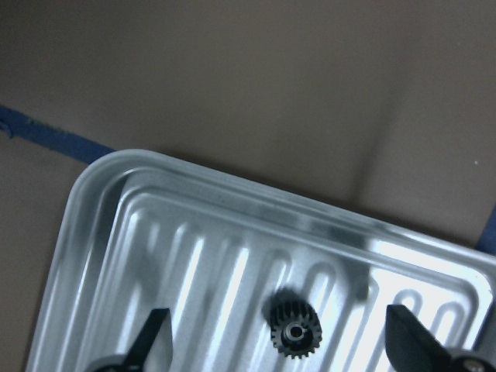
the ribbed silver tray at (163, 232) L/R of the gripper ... left
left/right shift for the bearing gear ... 0.007 meters to the right
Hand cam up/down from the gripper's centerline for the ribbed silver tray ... up
